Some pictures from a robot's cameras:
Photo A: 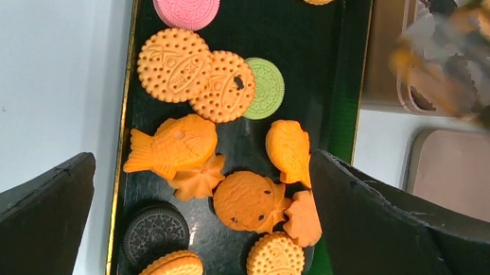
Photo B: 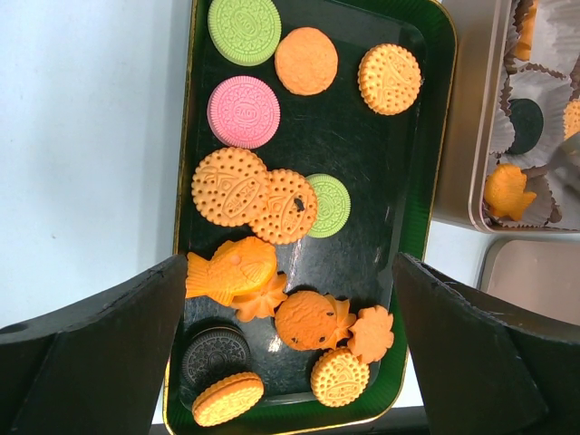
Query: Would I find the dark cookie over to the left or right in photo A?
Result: left
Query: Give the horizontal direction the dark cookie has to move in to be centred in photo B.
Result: left
